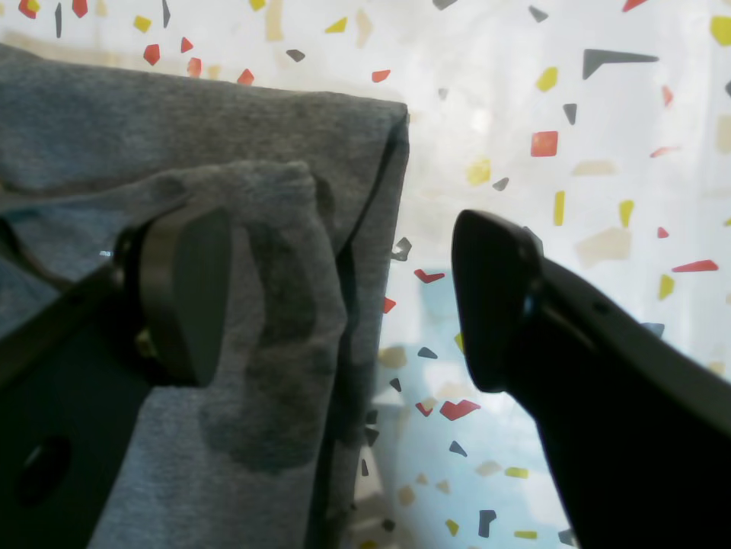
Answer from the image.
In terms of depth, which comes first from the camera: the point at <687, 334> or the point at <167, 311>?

the point at <167, 311>

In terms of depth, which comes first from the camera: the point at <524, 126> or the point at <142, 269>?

the point at <142, 269>

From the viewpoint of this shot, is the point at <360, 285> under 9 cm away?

no

